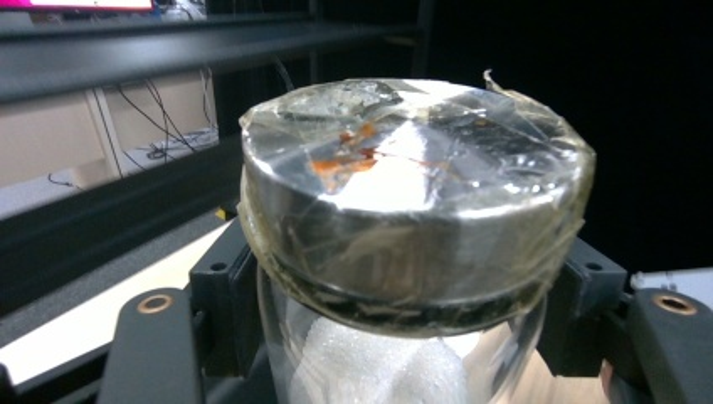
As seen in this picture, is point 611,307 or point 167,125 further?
point 167,125

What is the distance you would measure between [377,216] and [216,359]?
0.053m

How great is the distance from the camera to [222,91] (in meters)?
1.468

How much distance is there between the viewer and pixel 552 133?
7.1cm

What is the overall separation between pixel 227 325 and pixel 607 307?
7.9 centimetres

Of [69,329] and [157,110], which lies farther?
[157,110]

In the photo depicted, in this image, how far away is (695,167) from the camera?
0.900m

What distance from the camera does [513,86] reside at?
1055mm

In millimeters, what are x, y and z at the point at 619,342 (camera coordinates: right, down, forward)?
(51, 27, 70)

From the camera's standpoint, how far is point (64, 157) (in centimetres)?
135.6

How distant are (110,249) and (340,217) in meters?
0.312

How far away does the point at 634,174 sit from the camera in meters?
0.974

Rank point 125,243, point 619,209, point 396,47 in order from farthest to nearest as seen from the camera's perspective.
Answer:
point 396,47
point 619,209
point 125,243

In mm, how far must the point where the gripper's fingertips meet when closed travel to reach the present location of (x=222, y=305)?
56

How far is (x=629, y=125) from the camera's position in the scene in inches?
37.01

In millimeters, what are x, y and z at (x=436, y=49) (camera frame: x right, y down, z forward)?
(248, -476, 1134)

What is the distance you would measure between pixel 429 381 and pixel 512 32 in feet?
3.770

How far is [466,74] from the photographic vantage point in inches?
43.80

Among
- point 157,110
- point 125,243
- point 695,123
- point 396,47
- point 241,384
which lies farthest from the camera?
point 157,110

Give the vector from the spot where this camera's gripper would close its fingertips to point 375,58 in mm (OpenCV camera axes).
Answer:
(57, -504, 1139)

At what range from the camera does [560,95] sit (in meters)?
1.000

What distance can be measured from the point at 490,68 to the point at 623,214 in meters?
0.564

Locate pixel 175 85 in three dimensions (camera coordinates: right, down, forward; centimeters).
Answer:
(-79.9, -52.0, 160.6)

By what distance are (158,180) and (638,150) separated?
1.119 meters

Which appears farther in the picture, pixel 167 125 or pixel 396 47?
pixel 167 125

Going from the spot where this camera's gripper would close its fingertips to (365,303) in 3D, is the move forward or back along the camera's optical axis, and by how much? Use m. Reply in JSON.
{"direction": "back", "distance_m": 0.055}

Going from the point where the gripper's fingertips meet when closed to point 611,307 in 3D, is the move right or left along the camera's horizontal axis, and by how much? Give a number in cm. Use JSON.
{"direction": "right", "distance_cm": 4.3}
